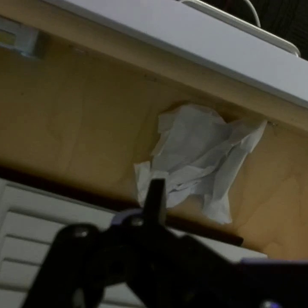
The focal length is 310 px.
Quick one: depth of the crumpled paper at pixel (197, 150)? About 0.244 m.
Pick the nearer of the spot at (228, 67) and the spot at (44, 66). The spot at (228, 67).
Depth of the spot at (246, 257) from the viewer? About 0.284 m.
